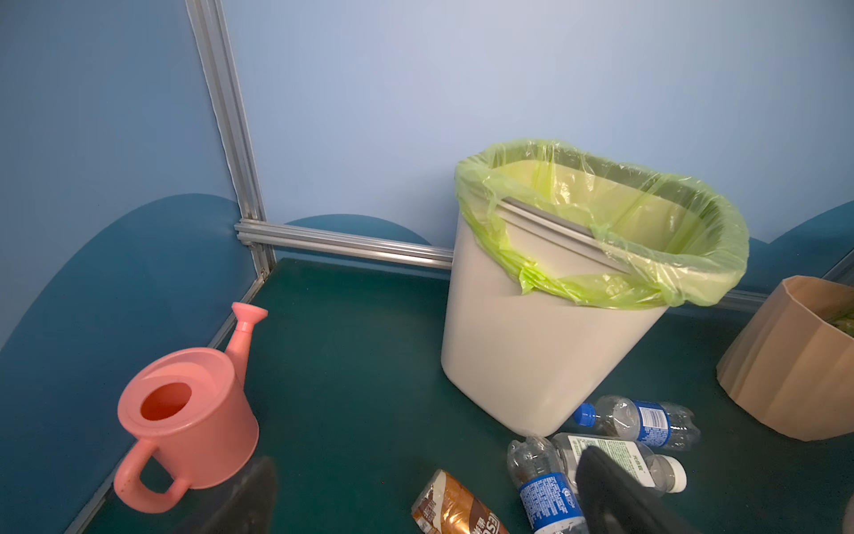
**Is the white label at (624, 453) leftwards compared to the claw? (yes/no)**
No

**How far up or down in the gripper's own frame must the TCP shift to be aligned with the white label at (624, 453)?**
25.3 centimetres down

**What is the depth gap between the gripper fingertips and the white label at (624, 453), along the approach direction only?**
19.4 centimetres

